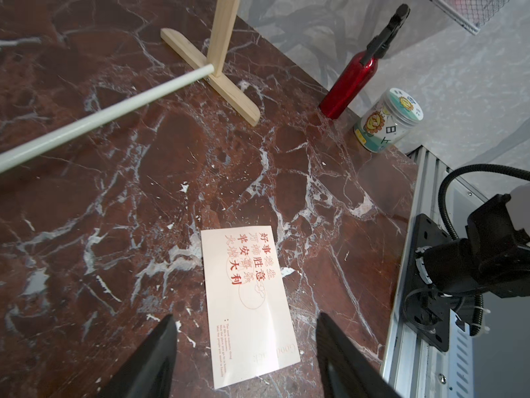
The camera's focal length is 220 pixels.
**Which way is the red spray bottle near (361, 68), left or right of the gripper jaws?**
Right

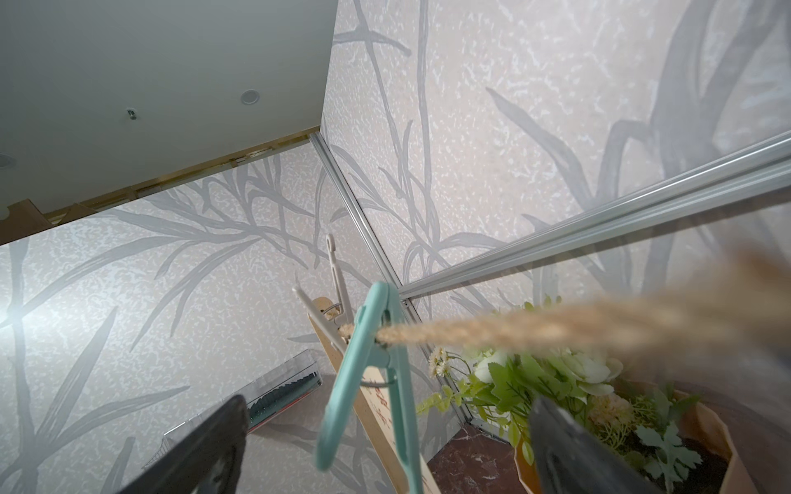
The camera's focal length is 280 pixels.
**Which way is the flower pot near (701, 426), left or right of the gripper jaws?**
Right

